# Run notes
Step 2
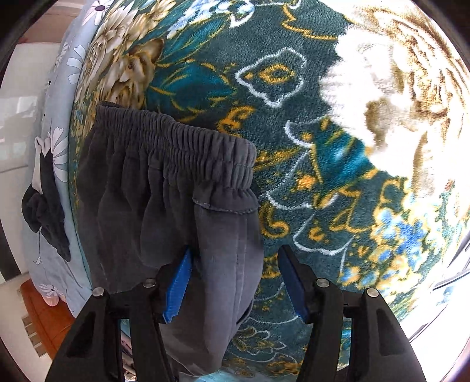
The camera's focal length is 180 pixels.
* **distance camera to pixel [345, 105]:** 3.6 inches
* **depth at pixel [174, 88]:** 5.5 inches
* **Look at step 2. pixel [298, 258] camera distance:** 5.2 inches
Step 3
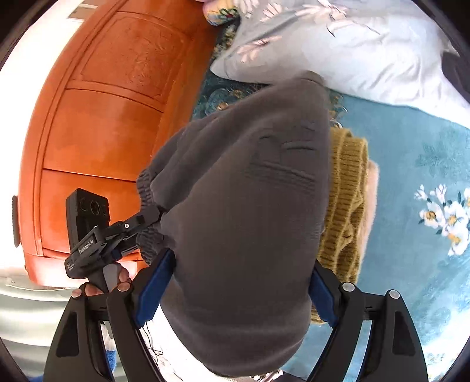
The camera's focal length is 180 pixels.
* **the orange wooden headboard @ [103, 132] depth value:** 16.7 inches
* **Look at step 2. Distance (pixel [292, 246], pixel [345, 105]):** 4.4 inches
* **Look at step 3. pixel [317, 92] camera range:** 3.7 inches
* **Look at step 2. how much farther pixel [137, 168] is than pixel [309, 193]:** 1.2 inches
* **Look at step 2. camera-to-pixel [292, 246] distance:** 5.2 inches
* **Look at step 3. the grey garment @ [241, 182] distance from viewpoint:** 3.8 inches
